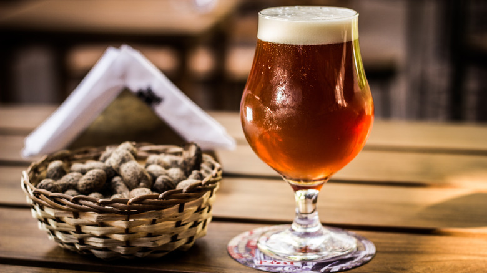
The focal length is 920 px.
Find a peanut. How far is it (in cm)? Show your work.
Location: (92, 166)
Edges: (71, 166), (114, 170)
Apparent span = sqrt((114 - 71)^2 + (170 - 166)^2) = 43 px
Actual span: about 3.0 cm
Depth = focal length * actual span / apparent span = 920 * 3.0 / 43 = 64.2 cm
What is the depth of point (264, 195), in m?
0.739
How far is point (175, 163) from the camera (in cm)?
66.8
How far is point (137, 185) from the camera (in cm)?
62.2
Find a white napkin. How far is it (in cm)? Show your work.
Location: (104, 94)
Edges: (25, 139), (215, 120)
Apparent span = sqrt((215 - 25)^2 + (139 - 120)^2) = 191 px
Actual span: about 16.0 cm
Depth = focal length * actual span / apparent span = 920 * 16.0 / 191 = 77.1 cm
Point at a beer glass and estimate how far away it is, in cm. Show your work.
Location: (308, 122)
Edges: (304, 6), (313, 260)
Apparent span = sqrt((313 - 304)^2 + (260 - 6)^2) = 254 px
Actual span: about 16.8 cm
Depth = focal length * actual span / apparent span = 920 * 16.8 / 254 = 60.9 cm
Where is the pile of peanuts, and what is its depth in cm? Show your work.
Location: (127, 173)
Edges: (39, 182), (213, 166)
Apparent span = sqrt((213 - 39)^2 + (182 - 166)^2) = 175 px
Actual span: about 12.0 cm
Depth = focal length * actual span / apparent span = 920 * 12.0 / 175 = 63.1 cm
